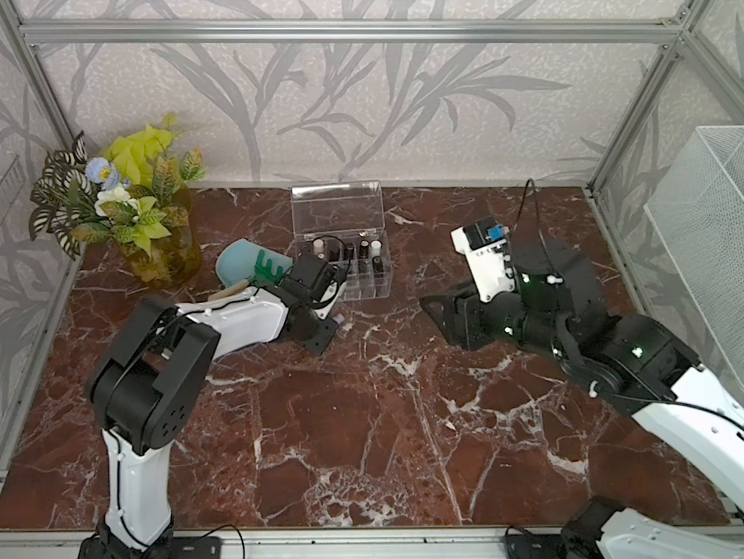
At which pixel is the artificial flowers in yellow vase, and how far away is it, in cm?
(132, 194), 89.8 cm
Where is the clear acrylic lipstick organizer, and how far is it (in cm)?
(351, 213), 118.3 cm
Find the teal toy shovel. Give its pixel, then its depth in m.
(238, 260), 1.090 m
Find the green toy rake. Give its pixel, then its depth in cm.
(264, 270), 106.9 cm
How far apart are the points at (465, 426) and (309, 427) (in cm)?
25.8
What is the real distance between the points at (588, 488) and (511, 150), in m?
0.70
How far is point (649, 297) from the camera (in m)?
1.09
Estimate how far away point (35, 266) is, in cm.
106.6
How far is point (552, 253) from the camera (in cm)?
52.5
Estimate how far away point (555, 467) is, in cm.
84.1
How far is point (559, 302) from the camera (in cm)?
51.1
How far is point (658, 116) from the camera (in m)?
1.07
